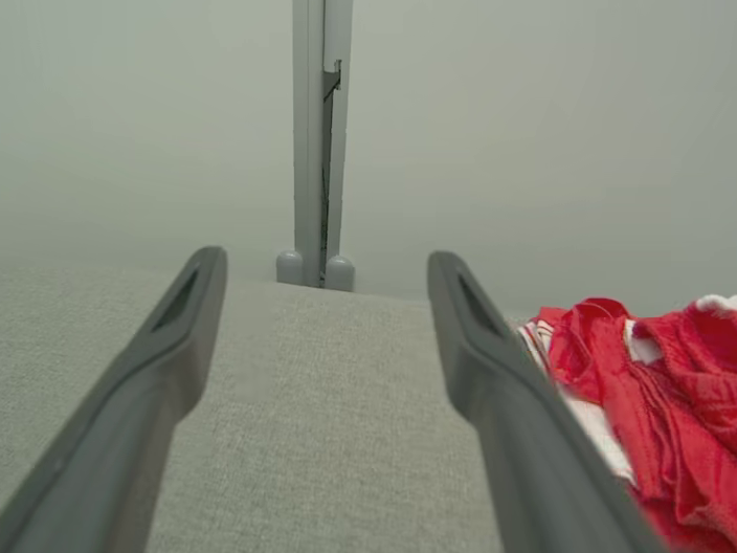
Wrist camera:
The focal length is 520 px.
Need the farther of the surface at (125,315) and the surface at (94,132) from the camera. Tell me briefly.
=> the surface at (94,132)
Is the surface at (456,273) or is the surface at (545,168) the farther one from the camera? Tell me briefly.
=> The surface at (545,168) lies farther out.
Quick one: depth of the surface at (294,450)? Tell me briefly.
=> It's about 26.5cm away.
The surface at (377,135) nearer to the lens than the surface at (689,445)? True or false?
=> False.
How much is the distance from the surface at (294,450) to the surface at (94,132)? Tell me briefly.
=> Close to 59.4cm.
